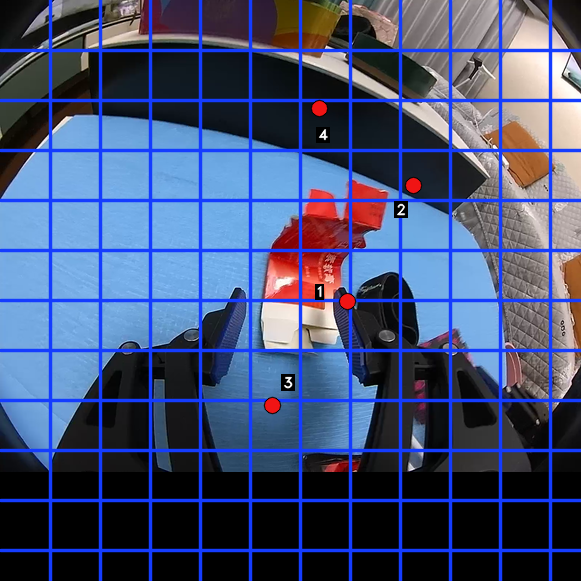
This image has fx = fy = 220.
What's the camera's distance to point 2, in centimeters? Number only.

26.6

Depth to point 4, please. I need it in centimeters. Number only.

20.0

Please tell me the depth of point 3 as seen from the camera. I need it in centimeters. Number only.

10.6

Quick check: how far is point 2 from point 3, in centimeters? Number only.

29.2

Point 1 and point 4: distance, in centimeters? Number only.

18.9

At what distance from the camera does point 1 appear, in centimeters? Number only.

10.3

